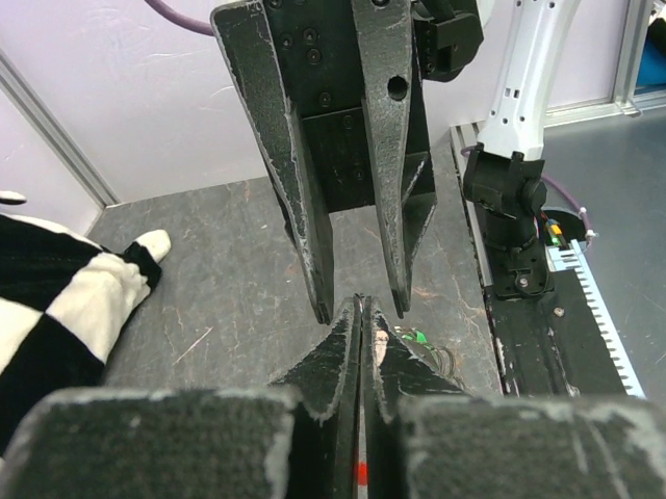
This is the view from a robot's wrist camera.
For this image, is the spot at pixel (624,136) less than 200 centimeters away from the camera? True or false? true
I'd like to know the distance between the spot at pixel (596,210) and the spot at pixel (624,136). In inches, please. Approximately 7.3 inches.
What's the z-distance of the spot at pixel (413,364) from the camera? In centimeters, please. Looks like 9.1 centimeters.
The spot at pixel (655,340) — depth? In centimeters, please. Around 44.4 centimeters.
